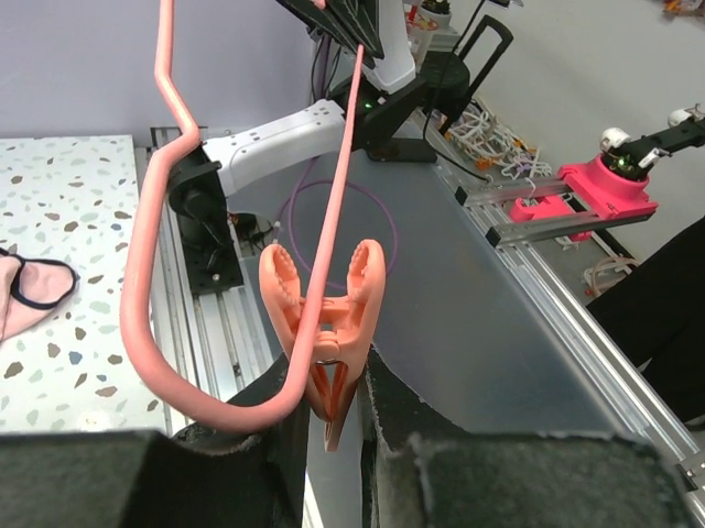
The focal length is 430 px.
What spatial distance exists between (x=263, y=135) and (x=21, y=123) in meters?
0.460

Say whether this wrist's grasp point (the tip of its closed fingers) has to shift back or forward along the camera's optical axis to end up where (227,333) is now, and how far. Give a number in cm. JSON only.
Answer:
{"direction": "forward", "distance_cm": 39.3}

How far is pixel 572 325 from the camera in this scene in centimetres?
66.7

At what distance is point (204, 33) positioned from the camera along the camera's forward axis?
695 millimetres

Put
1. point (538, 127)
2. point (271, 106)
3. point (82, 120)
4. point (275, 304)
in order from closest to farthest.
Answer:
1. point (275, 304)
2. point (82, 120)
3. point (271, 106)
4. point (538, 127)

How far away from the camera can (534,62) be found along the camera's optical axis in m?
2.391

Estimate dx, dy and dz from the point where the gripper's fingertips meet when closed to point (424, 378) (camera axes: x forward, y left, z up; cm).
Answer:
(40.1, -9.1, -11.8)

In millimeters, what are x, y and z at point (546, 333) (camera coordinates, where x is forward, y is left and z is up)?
(646, -283, -100)

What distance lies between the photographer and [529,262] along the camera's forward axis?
744 mm

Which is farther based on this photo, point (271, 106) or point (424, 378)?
point (271, 106)

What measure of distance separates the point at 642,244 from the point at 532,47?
1.233 metres

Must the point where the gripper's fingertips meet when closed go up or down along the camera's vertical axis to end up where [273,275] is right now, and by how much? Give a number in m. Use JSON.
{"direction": "up", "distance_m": 0.023}

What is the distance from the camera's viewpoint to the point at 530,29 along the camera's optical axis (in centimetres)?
236.1

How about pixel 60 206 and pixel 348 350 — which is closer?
pixel 348 350

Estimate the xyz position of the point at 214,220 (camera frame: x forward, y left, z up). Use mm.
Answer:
(557, 189, 61)

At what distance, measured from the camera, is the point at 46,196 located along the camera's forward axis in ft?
2.071

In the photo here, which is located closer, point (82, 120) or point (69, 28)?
point (69, 28)

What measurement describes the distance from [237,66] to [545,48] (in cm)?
215.9

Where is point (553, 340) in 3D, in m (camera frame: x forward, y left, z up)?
(0.640, -0.291, -0.109)

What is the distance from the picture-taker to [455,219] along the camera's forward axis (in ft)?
2.571

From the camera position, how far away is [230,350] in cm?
52.8

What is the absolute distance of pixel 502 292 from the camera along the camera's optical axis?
0.686 meters

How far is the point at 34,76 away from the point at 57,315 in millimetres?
404

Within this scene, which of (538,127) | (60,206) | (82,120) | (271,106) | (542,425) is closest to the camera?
(542,425)

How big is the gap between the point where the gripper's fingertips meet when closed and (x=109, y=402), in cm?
42.3

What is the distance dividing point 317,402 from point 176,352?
1.501 ft

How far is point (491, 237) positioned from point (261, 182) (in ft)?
1.347
